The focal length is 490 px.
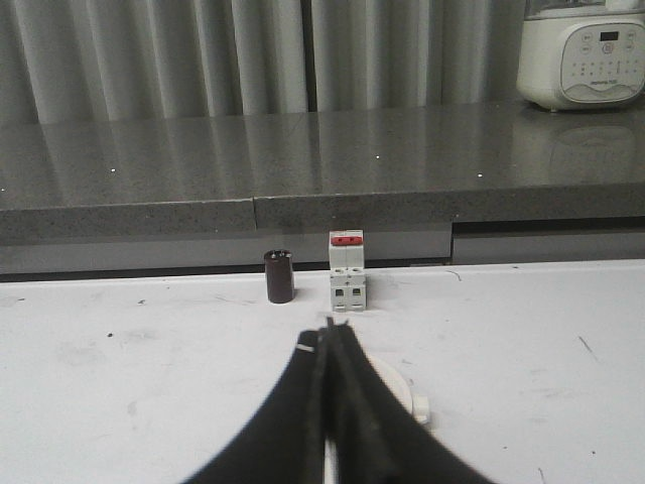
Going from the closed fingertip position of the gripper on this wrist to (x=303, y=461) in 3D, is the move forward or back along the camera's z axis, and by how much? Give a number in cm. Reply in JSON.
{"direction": "back", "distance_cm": 5.2}

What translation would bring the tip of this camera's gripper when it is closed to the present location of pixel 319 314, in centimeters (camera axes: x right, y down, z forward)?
(-0.2, 5.4, 39.2)

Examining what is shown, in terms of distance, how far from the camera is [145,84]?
1.232m

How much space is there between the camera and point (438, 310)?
19.62 inches

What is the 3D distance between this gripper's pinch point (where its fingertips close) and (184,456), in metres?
0.281

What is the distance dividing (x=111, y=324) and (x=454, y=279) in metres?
0.371

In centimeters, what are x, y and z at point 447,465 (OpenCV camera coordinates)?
(1.6, 2.9, 6.3)

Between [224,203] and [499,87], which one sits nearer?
[224,203]

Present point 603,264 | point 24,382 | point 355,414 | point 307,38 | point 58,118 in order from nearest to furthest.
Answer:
1. point 355,414
2. point 24,382
3. point 603,264
4. point 307,38
5. point 58,118

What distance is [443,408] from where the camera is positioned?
372 millimetres

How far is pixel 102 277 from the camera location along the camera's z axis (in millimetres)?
623

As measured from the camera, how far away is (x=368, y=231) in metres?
0.581

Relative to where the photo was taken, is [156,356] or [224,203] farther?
[224,203]

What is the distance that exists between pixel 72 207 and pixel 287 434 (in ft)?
1.924

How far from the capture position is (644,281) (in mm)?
523

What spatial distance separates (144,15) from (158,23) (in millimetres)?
62

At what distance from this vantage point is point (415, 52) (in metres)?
1.155

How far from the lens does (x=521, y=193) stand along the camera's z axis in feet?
1.791

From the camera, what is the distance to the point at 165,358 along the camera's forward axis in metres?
0.457

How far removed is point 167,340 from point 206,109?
0.873m

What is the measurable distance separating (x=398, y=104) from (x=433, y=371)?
0.909 metres

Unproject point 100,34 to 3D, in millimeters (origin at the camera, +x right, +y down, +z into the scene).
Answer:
(-500, -446, 1143)

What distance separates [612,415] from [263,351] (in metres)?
0.279

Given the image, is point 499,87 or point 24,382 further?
point 499,87

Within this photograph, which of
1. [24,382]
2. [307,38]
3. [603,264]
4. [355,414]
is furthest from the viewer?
[307,38]

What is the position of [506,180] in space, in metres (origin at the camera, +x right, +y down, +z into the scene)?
(0.214, -0.056, 0.570)

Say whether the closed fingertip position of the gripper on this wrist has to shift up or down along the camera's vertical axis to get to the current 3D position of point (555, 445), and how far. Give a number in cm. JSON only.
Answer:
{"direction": "down", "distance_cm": 11.2}
